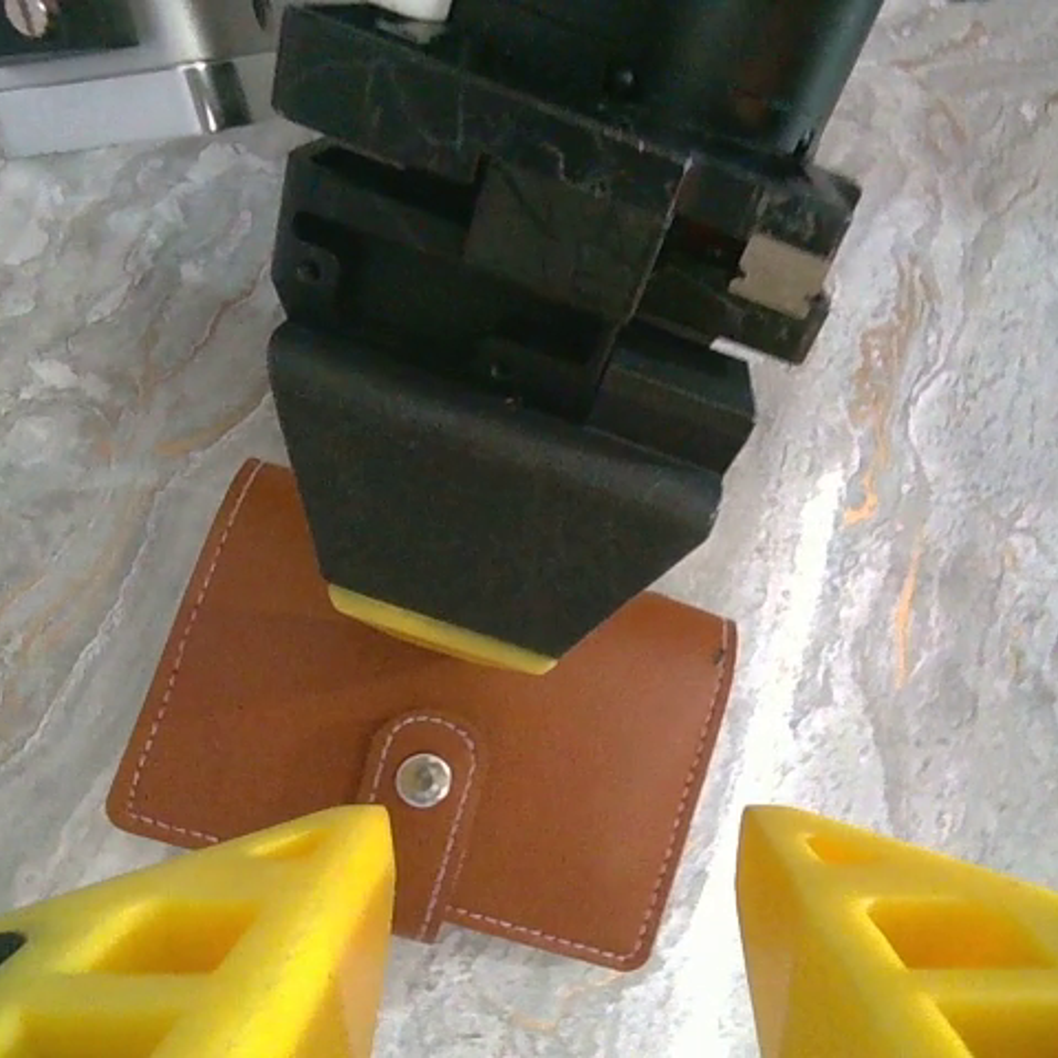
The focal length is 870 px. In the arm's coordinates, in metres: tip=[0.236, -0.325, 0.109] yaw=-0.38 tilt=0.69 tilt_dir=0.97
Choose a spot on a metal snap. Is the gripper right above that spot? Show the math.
Metal snap: pixel (422, 781)
Where the gripper would land: (499, 800)
Gap right in the image ≈ -0.014 m
Gap up in the image ≈ 0.004 m
Image right, in the arm's axes = (cos(yaw), sin(yaw)) = (cos(-0.38), sin(-0.38)) = (0.929, -0.371)
Image up, in the arm's axes = (-sin(yaw), cos(yaw)) = (0.371, 0.929)
Move = gap right × image right + gap up × image up = -0.014 × (0.929, -0.371) + 0.004 × (0.371, 0.929) = (-0.012, 0.009) m
Goal = tip + move = (0.236, -0.325) + (-0.012, 0.009) = (0.224, -0.316) m
Length of the move = √((-0.012)² + 0.009²) = 0.015 m
Lined up (within 0.02 m)? 0.015 < 0.02, so yes
